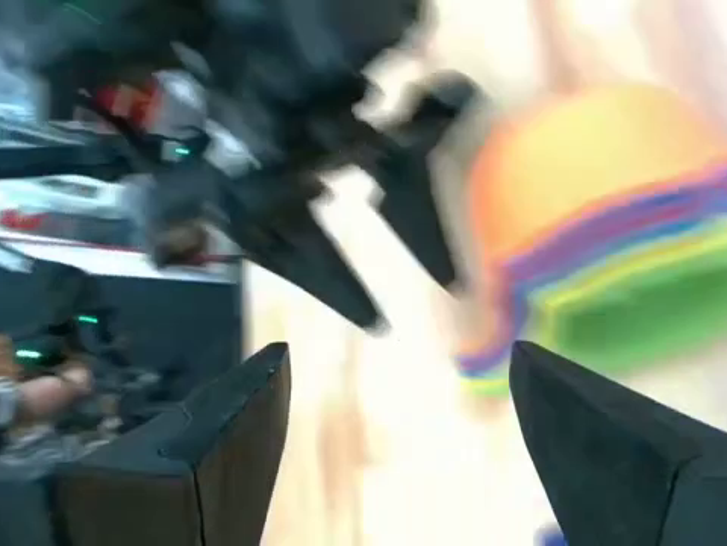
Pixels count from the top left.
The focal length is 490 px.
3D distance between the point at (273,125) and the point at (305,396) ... 27.0 cm
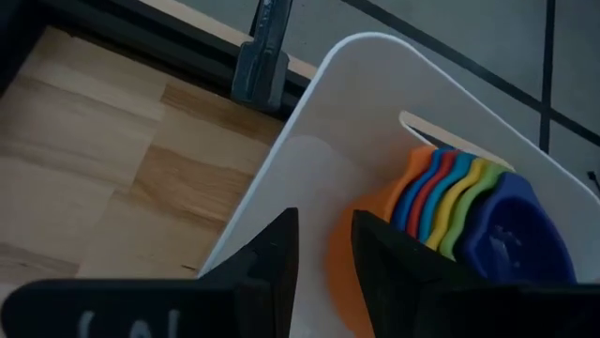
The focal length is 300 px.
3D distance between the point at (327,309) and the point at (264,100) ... 10.8 cm
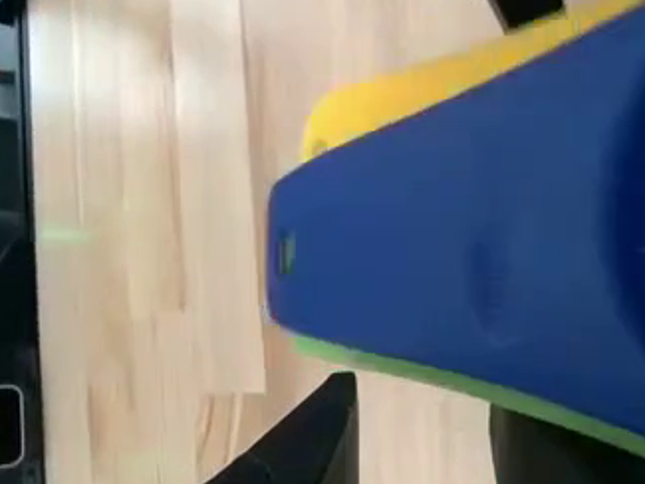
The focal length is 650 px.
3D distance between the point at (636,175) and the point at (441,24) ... 12.6 cm
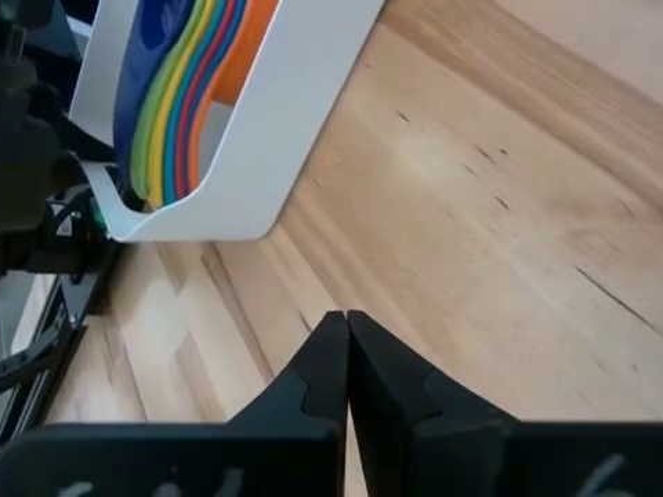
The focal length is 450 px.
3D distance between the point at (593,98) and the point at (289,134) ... 13.0 cm
